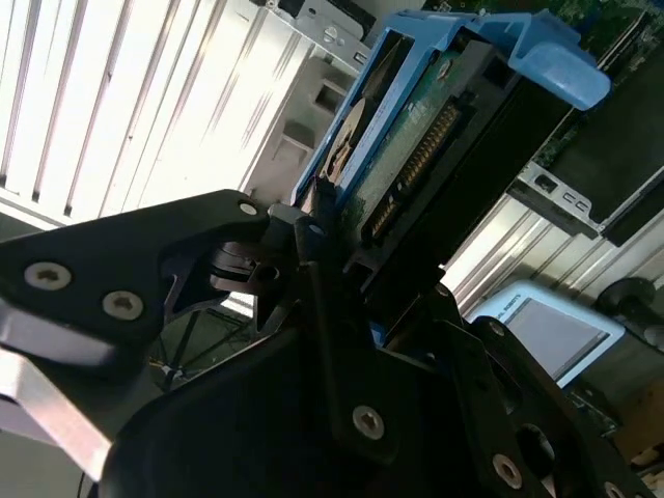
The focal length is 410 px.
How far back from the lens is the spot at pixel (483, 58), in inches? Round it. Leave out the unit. 4
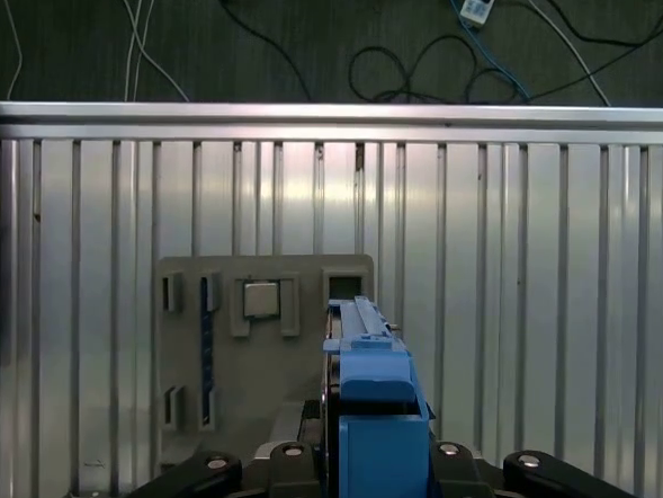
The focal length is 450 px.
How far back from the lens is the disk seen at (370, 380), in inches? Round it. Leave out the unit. 4
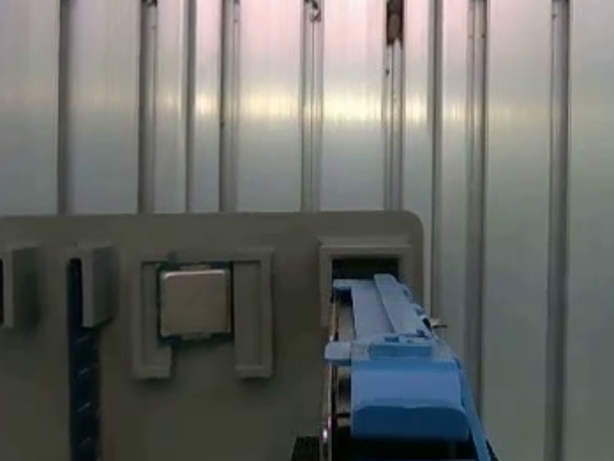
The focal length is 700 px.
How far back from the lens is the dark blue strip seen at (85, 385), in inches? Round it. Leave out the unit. 13
